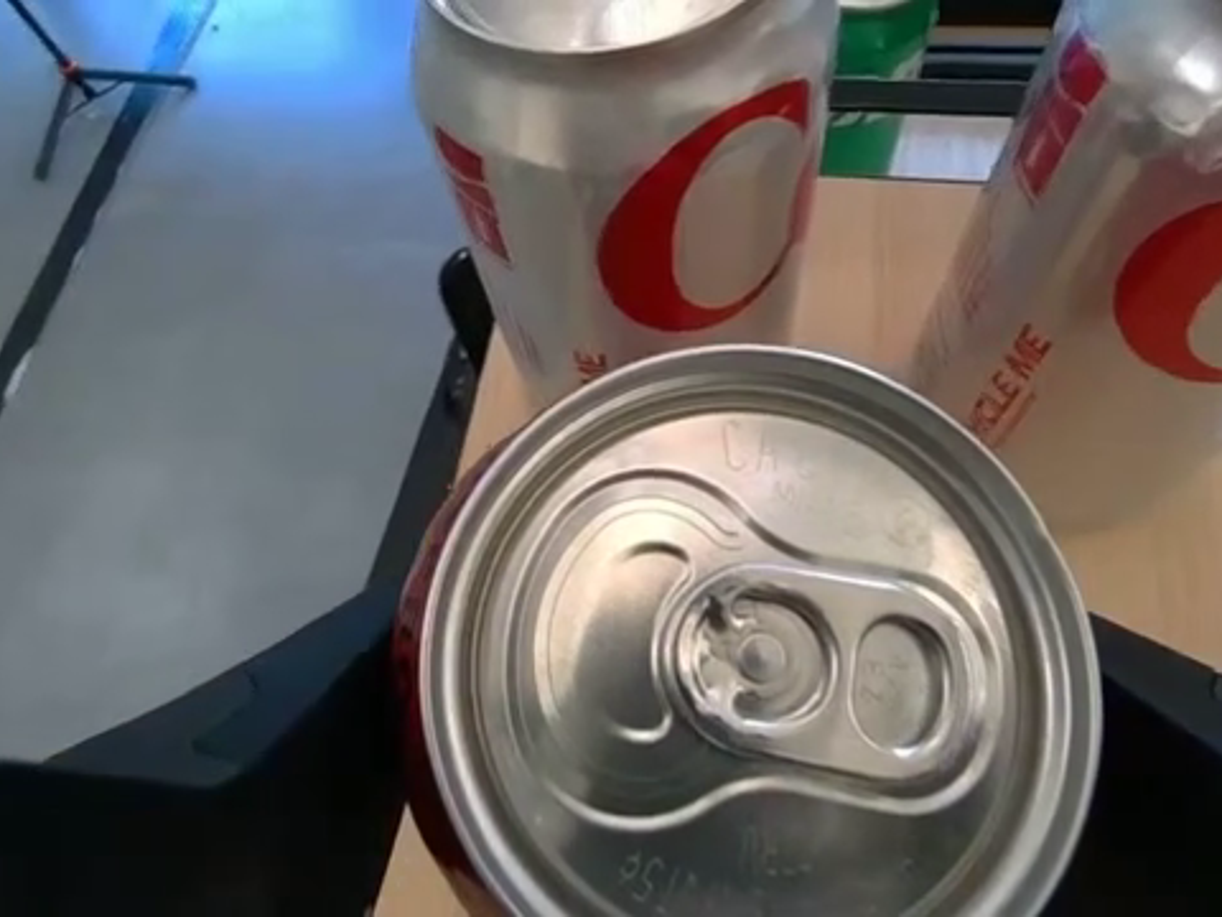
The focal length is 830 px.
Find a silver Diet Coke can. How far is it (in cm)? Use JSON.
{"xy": [627, 113], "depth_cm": 11.0}
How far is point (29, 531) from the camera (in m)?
1.353
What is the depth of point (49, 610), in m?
1.287
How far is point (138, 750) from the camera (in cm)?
6.1
